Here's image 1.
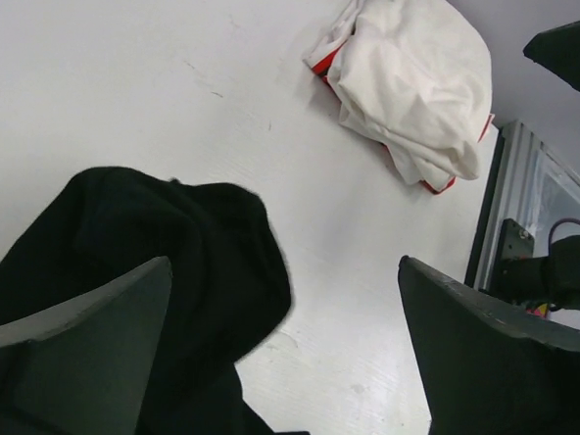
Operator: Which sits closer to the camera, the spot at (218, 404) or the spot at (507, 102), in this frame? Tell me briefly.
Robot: Closer: the spot at (218, 404)
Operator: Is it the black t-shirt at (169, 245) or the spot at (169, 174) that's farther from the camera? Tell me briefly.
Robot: The spot at (169, 174).
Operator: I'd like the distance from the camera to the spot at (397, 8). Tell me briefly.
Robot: 21.6 in, roughly.
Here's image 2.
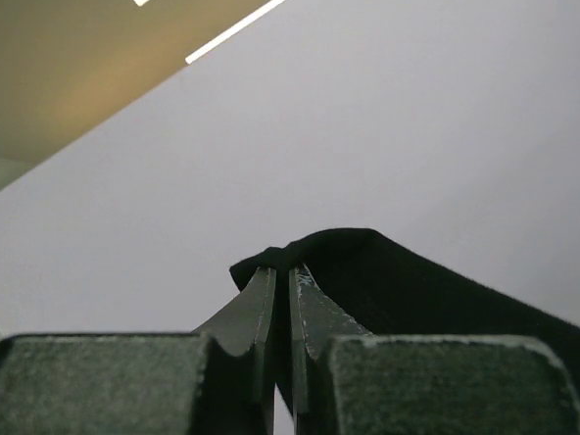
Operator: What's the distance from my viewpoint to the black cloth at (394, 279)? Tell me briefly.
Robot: 5.9 in from the camera.
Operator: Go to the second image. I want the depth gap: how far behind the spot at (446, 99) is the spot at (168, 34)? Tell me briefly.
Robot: 7.8 in, approximately.
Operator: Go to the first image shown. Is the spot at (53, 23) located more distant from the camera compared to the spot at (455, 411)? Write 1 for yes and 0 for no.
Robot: 1
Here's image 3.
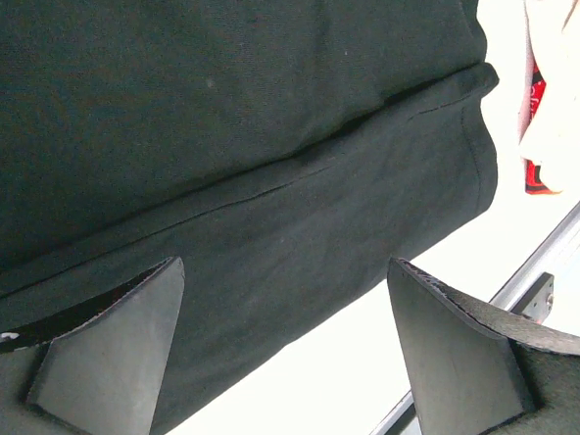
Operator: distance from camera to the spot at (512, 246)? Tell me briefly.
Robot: About 16.2 in from the camera.
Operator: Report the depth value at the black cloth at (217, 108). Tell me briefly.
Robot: About 6.4 in.
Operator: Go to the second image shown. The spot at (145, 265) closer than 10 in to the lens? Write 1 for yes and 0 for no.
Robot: 0
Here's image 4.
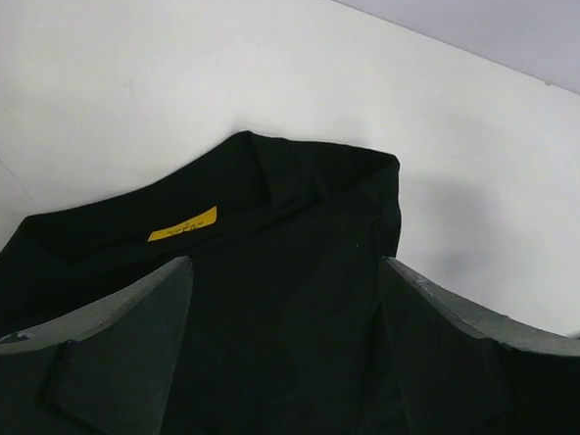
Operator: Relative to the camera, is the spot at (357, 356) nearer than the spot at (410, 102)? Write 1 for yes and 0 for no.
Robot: 1
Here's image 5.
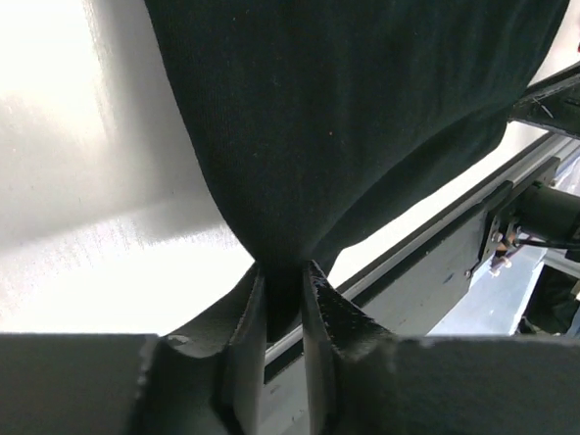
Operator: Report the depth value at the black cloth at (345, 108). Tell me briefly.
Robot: Roughly 6.9 in.
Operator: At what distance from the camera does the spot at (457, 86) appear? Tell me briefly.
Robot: I'd say 9.4 in.
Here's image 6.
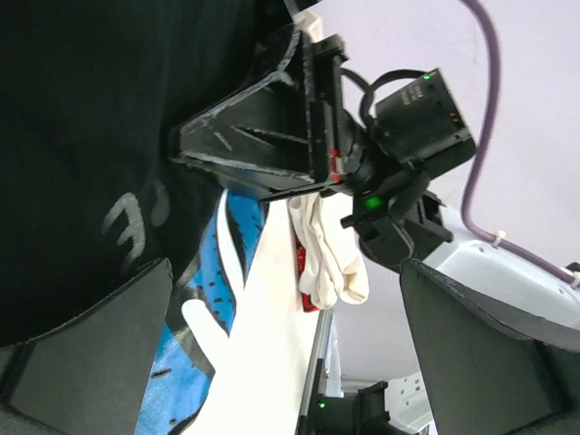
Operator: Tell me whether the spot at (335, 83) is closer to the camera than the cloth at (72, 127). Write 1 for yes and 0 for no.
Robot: 0
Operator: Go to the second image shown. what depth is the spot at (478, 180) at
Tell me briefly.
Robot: The depth is 21.3 in.
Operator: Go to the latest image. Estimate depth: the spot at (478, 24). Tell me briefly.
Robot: Maybe 24.3 in.
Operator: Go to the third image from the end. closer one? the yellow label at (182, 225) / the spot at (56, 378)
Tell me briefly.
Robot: Going with the spot at (56, 378).
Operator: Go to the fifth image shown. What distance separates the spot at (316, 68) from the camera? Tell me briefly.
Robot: Roughly 6.3 in from the viewpoint.
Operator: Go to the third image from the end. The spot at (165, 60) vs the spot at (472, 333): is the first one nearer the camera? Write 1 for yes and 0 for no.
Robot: 0
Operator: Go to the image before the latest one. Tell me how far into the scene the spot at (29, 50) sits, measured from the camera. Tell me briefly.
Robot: It's roughly 4.1 in from the lens.
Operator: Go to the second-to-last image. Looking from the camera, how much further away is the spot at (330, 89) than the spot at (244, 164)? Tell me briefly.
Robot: Approximately 1.0 in.
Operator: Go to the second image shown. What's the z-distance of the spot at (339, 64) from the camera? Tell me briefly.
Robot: Roughly 21.2 in from the viewpoint.
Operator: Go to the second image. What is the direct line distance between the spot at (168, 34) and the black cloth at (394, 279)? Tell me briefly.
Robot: About 29.4 in apart.
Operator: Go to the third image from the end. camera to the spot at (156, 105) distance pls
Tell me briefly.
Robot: 10.6 in or so.
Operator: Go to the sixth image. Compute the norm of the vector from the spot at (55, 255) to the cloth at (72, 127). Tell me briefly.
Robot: About 1.6 in.
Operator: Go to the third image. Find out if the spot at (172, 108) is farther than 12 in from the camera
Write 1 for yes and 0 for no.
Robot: 0
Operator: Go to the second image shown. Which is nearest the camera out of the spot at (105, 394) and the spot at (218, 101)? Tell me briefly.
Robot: That's the spot at (105, 394).
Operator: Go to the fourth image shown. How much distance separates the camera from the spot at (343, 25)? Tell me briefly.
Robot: About 13.4 in from the camera.
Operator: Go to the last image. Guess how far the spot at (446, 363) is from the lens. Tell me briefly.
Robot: The depth is 4.2 in.
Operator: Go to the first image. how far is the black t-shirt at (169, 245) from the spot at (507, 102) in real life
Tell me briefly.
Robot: Looks like 25.6 in.
